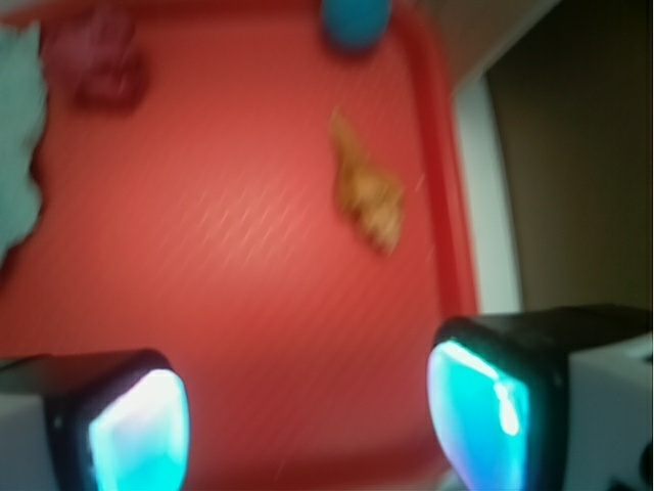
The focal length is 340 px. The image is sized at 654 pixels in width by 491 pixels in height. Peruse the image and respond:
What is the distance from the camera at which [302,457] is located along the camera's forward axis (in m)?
0.19

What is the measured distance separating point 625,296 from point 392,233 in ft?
0.38

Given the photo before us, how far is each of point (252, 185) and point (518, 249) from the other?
173mm

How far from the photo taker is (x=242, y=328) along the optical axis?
190 mm

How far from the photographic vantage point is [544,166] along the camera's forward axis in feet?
0.61

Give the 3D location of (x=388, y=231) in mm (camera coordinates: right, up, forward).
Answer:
(43, 10, 185)

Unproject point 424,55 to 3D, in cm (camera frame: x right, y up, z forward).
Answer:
(7.0, 11.9, 20.0)

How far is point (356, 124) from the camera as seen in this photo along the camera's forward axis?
0.21 meters

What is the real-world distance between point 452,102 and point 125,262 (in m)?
0.21

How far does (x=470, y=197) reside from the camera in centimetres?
21.7

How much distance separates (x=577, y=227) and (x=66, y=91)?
30.0 cm

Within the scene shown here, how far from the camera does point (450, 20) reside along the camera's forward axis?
18.6cm

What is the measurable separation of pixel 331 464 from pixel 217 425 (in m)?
0.07

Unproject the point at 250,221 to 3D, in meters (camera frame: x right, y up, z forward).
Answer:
(-0.034, 0.017, 0.195)

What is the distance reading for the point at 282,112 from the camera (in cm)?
20.3

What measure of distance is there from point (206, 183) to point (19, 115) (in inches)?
4.66

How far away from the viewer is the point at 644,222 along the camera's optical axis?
5.30 inches

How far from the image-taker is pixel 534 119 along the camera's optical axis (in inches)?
7.28
